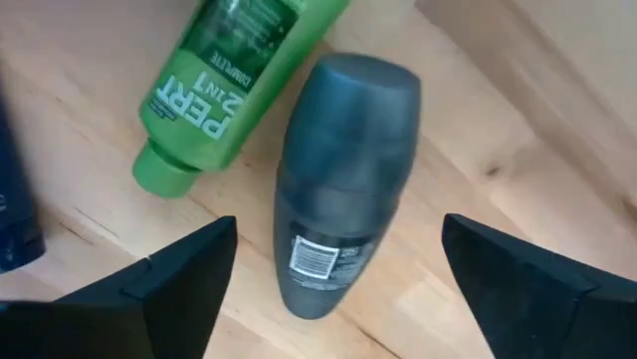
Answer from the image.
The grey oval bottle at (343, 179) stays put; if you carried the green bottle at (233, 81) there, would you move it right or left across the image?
right
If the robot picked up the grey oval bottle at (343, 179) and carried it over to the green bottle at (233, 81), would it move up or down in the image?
up
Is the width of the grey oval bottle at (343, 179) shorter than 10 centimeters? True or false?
True
